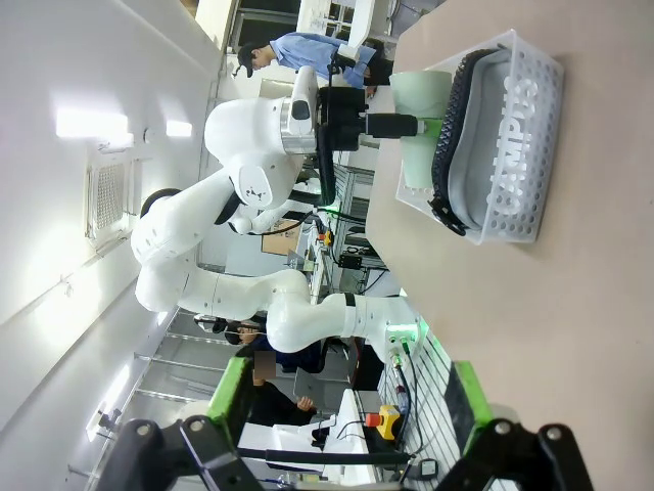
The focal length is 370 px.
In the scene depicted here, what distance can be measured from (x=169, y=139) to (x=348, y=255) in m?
2.667

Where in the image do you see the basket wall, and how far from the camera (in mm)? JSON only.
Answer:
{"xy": [541, 93], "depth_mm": 297}

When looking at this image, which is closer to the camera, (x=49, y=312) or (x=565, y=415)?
(x=565, y=415)

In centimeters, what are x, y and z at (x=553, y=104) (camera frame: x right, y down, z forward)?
(22.7, -14.9, 30.1)

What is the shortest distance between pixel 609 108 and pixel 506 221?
15.1cm

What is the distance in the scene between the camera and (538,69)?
28.6 centimetres

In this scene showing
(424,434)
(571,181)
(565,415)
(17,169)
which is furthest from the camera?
(17,169)

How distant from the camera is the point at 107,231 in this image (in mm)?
2641

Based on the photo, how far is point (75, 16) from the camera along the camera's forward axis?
160.9cm

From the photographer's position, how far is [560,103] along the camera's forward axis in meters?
0.301

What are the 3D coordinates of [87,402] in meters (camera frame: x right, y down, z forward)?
(-1.978, 1.229, 2.415)

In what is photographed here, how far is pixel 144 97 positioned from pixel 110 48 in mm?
795

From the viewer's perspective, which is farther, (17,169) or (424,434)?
(17,169)

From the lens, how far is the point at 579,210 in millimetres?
278

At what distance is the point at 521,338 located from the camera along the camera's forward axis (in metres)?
0.345

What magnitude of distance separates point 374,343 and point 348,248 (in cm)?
156.5

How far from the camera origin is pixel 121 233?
2.943 m

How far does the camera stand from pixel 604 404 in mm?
216
